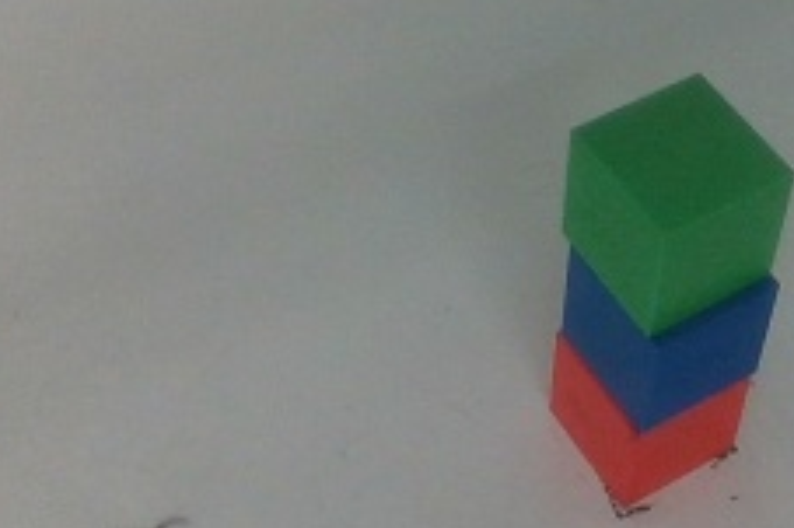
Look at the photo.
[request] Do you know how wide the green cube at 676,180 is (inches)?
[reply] 2.7 in
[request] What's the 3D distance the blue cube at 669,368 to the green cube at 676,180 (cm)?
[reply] 7.3 cm
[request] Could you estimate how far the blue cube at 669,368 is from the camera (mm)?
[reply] 506 mm
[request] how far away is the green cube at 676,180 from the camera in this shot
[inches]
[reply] 18.2 in
